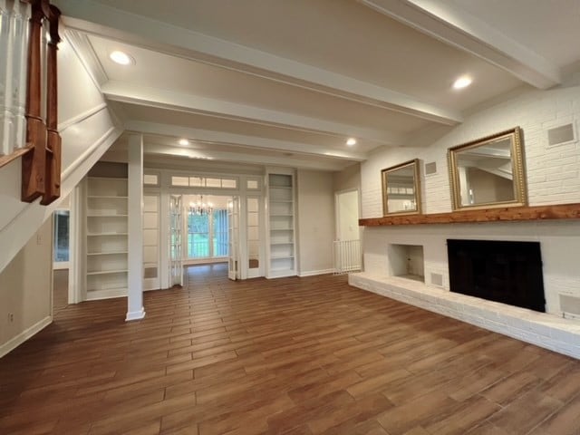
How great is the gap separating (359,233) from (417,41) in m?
5.15

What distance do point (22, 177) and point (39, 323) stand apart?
9.78 feet

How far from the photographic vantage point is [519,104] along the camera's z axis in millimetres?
2863

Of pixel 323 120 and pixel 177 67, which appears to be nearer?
pixel 177 67

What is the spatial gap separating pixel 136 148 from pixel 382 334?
4.11 metres

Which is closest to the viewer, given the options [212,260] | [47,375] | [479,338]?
[47,375]

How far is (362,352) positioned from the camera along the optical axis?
7.66ft

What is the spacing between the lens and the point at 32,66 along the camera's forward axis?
1313 millimetres

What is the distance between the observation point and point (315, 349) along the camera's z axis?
2.42 metres

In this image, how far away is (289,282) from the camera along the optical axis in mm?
5508

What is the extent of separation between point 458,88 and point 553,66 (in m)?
0.79

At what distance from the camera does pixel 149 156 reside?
493 cm

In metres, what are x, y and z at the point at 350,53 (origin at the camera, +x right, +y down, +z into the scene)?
(0.55, -1.49, 2.18)

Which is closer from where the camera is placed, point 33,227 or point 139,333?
point 33,227

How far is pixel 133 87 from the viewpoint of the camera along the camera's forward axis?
2561 millimetres

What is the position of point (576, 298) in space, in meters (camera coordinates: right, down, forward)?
(2.94, 0.83, 2.45)

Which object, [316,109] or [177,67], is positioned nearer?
[177,67]

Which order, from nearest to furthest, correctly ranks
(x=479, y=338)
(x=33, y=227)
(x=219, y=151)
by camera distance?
(x=33, y=227) < (x=479, y=338) < (x=219, y=151)

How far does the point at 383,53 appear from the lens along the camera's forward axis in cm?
218

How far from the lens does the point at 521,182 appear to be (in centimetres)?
283

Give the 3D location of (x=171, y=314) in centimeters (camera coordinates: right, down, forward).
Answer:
(-176, 143, 355)

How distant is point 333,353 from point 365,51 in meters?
2.84

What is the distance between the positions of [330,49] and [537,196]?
283cm
